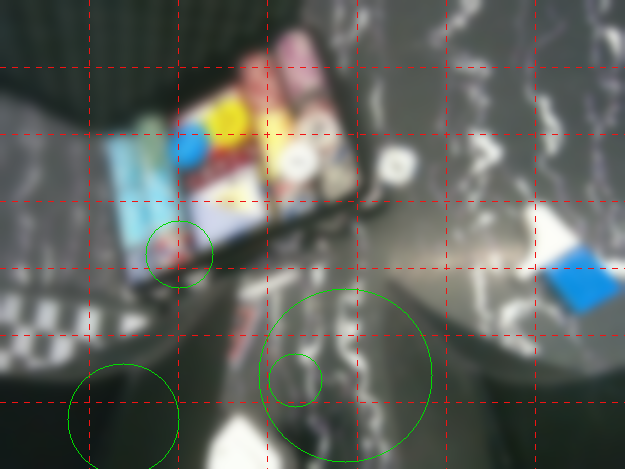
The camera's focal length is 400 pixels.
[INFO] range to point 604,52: 13 in
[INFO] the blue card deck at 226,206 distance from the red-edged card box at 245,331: 5 in
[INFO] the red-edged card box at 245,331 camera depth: 16 in
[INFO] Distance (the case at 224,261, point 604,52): 15 in
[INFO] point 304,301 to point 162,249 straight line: 6 in
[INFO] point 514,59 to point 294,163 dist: 9 in
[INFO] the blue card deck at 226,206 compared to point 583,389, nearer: point 583,389
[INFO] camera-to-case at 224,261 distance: 15 in
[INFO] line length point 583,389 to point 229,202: 15 in
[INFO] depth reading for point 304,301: 15 in
